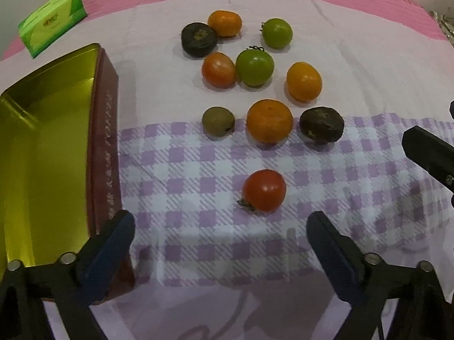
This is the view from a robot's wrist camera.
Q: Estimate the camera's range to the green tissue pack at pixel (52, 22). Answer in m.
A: approx. 0.252 m
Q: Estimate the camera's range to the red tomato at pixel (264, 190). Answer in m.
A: approx. 0.142 m
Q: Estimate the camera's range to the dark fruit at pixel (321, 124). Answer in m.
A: approx. 0.160 m
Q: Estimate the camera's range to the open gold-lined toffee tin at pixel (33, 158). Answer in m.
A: approx. 0.182 m
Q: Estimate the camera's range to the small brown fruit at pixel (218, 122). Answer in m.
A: approx. 0.173 m
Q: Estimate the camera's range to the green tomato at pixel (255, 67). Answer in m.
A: approx. 0.187 m
